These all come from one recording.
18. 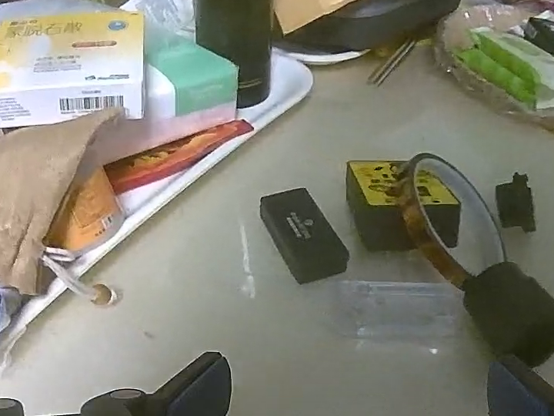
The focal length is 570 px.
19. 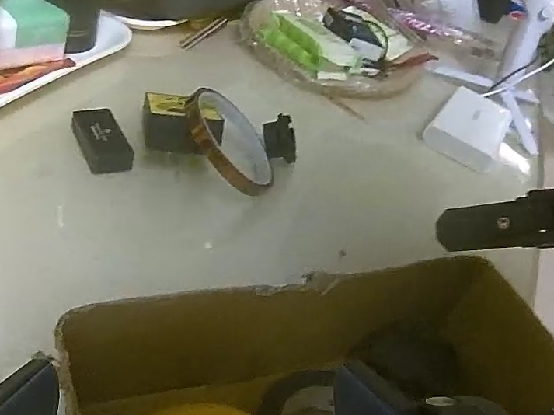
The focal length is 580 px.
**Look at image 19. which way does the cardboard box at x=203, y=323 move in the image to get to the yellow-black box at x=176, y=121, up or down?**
Up.

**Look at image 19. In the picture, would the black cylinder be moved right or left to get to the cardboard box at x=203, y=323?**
Left.

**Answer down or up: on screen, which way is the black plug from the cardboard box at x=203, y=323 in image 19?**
Up.

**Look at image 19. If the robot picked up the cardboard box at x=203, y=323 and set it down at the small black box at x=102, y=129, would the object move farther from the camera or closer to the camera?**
Farther.

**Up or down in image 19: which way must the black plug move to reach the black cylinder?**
Down.

